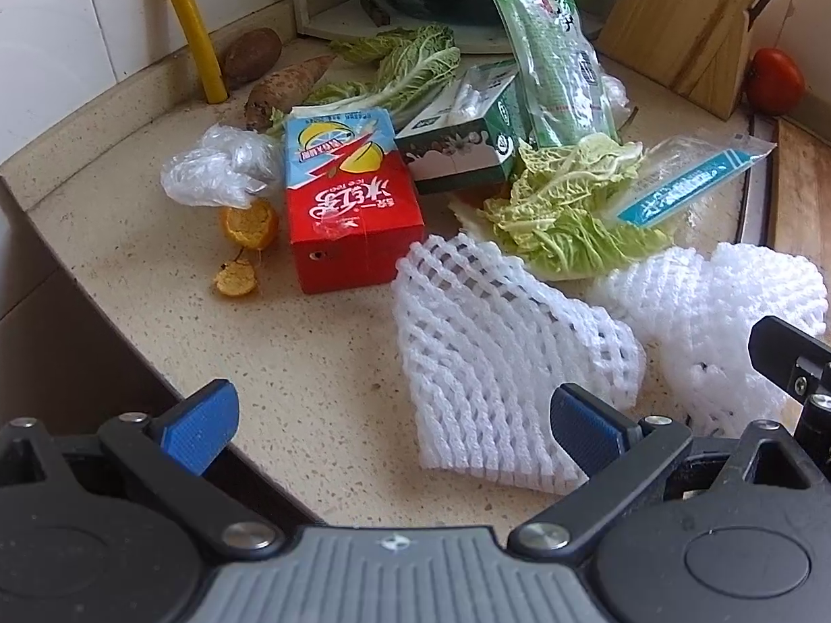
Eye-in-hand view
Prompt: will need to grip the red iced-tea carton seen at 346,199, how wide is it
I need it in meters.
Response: 0.066 meters or so.

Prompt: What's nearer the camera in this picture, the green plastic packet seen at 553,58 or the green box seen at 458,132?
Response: Going with the green box.

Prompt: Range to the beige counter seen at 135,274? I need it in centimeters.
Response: Maybe 27.1 centimeters.

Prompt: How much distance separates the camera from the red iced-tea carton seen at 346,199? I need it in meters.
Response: The depth is 0.252 meters.

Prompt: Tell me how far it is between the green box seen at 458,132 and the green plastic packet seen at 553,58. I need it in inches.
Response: Straight line: 4.1 inches.

